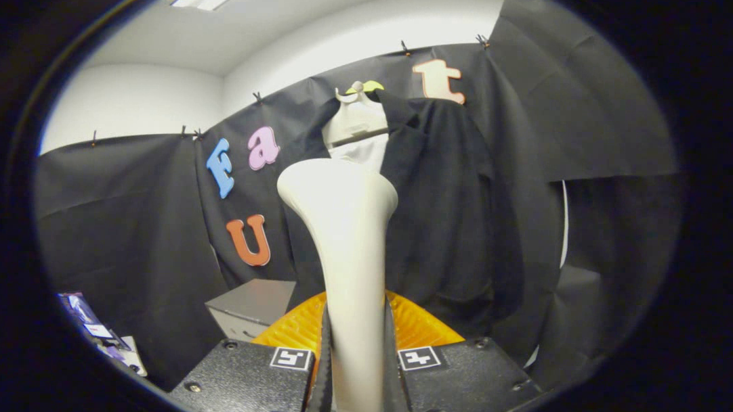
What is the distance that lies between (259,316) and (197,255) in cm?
80.3

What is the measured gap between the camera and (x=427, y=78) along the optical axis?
719mm

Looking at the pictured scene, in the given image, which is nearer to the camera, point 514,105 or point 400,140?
point 400,140

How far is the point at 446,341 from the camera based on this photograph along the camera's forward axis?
7.5 cm

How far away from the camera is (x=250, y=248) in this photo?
1.043 meters

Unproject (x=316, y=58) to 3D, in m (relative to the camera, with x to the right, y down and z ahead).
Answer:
(-0.267, -0.937, 0.909)

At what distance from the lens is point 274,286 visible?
728 millimetres

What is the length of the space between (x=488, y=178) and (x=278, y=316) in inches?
24.74

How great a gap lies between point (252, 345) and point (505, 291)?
43.3cm

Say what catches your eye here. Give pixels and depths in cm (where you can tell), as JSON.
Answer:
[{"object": "dark jacket", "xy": [442, 202], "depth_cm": 31.8}, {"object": "black-draped booth wall", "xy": [124, 230]}]

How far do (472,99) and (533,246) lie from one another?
71.5 centimetres

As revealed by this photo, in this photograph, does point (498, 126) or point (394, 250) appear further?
point (498, 126)

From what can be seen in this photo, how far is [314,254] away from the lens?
38.2 cm

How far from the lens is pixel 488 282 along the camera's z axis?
289mm

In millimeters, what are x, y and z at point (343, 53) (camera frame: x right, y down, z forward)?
(-109, -906, 846)

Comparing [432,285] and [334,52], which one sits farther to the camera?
[334,52]

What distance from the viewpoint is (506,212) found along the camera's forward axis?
1.032 ft

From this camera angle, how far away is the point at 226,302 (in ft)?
1.941
